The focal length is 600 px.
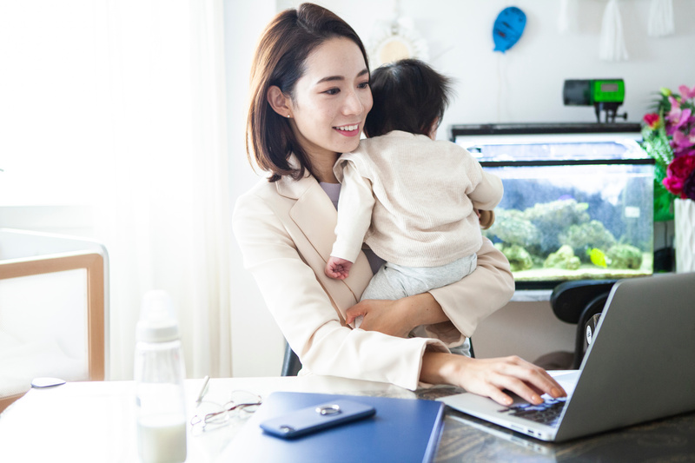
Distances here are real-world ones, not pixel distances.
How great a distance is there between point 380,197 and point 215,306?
160 centimetres

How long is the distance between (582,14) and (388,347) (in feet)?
8.13

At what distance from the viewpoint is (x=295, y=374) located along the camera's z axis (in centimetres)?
141

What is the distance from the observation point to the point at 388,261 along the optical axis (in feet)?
4.42

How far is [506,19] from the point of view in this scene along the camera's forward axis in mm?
2803

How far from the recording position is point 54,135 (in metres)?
2.51

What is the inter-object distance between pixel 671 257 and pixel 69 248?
2451 mm

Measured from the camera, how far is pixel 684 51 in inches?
113

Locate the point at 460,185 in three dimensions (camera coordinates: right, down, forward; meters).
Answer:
(0.26, -0.11, 1.38)

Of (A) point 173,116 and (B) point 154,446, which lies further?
(A) point 173,116

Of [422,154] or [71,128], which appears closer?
[422,154]

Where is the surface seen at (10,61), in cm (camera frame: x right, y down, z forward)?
(-135, -68, 239)

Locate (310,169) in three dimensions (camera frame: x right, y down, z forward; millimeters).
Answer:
(-90, -150, 1456)

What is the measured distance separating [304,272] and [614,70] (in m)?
2.31

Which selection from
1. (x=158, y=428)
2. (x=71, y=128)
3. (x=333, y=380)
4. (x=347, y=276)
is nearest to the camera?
(x=158, y=428)

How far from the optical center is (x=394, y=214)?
132 cm

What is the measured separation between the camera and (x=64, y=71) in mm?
2479

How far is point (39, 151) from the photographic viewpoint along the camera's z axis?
8.20 feet

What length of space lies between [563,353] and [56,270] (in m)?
2.19

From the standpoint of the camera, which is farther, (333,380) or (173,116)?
(173,116)

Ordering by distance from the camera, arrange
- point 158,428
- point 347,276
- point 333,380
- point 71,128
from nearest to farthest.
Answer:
1. point 158,428
2. point 333,380
3. point 347,276
4. point 71,128

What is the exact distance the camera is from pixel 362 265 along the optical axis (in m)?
1.38

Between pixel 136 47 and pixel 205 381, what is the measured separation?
1.88 m
